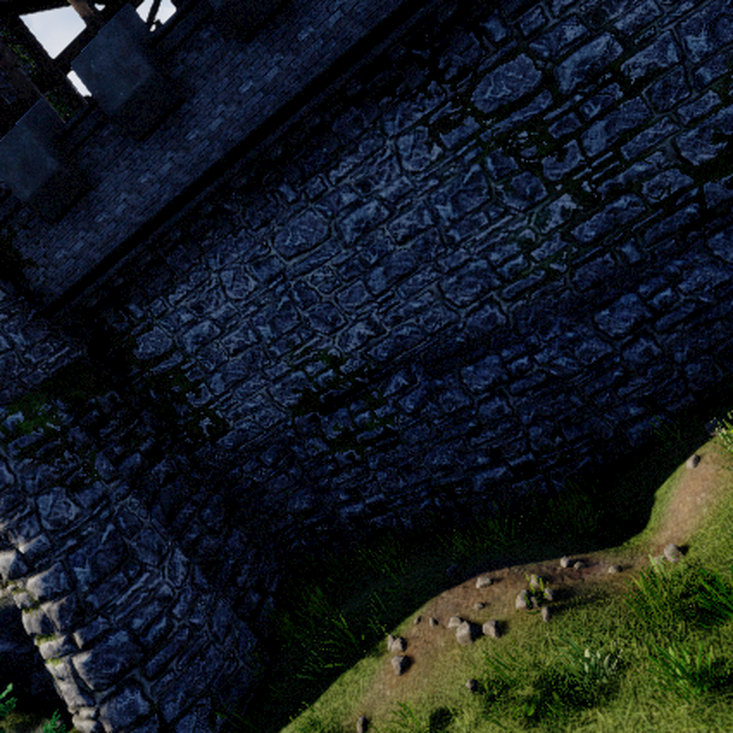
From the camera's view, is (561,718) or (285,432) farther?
(285,432)

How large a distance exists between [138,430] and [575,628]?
10.5 m

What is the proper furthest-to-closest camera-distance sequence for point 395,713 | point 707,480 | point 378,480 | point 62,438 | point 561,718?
point 378,480, point 62,438, point 707,480, point 395,713, point 561,718

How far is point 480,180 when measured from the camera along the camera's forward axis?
1085cm

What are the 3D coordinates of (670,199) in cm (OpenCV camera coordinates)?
(568, -320, 1059)

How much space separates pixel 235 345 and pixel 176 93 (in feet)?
19.0

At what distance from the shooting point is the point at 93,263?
12.2 meters

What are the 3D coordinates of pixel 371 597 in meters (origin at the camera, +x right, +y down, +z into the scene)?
(0.05, 4.48, 11.36)

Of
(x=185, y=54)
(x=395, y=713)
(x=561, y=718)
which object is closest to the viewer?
(x=561, y=718)

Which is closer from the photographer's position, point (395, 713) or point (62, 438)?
point (395, 713)

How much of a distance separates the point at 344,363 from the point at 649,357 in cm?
633

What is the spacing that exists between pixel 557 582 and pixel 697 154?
7884 mm

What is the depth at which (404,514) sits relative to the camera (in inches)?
538

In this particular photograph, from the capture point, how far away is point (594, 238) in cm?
1110

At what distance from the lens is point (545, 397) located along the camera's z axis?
12.0m

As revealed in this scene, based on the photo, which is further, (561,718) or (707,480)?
(707,480)

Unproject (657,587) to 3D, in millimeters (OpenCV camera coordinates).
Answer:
(3591, 2699, 7449)

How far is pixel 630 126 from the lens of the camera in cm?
1011

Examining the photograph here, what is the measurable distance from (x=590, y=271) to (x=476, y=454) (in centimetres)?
456

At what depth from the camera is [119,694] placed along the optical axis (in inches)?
413

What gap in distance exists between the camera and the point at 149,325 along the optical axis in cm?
1339

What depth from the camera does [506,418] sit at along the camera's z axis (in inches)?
484

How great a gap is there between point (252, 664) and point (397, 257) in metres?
9.08
